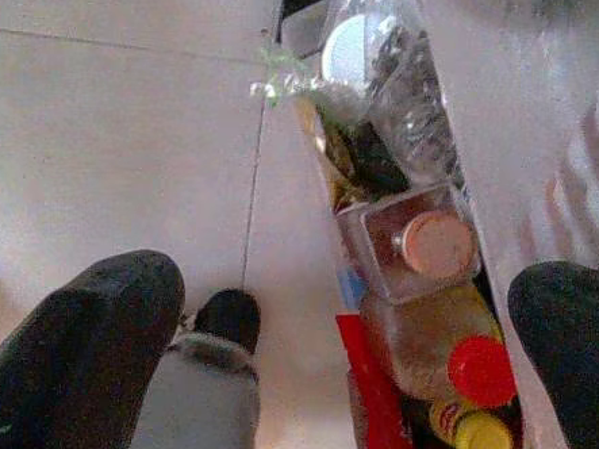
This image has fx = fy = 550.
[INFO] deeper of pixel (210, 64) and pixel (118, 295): pixel (210, 64)
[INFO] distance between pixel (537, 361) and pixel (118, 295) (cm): 7.1
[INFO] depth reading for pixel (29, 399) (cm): 6.1
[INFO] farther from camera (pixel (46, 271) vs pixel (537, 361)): pixel (46, 271)
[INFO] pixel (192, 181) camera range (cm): 63.0
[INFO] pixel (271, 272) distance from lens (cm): 63.8
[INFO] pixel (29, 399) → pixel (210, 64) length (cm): 60.9
